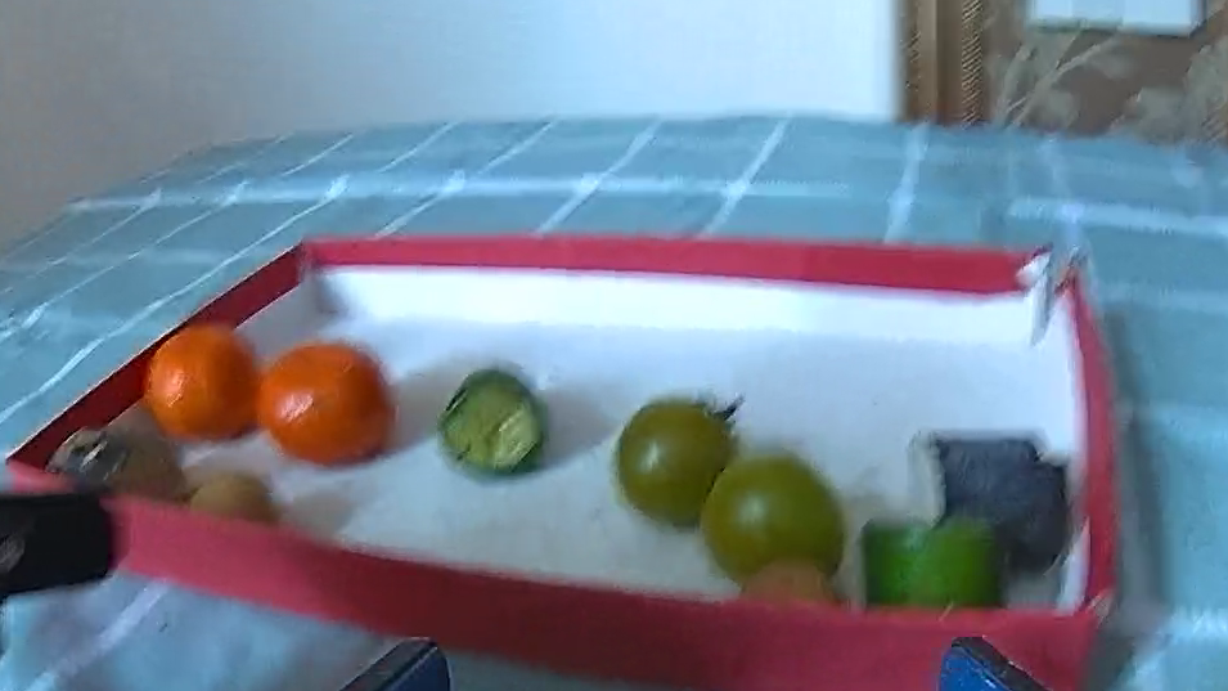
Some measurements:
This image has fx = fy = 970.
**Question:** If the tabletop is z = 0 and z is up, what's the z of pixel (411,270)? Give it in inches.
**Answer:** ~0.8 inches

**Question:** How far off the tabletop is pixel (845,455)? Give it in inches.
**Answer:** ~0.0 inches

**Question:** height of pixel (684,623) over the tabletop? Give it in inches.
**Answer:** ~1.0 inches

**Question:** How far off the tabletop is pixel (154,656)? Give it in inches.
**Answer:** ~0.0 inches

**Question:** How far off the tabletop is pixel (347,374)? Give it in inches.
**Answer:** ~1.3 inches

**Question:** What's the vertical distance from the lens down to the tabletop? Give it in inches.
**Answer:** ~6.3 inches

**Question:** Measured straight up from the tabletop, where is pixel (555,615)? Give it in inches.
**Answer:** ~0.9 inches

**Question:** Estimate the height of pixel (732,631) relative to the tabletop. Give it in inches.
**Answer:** ~1.0 inches

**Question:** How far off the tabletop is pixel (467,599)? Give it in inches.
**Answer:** ~0.9 inches

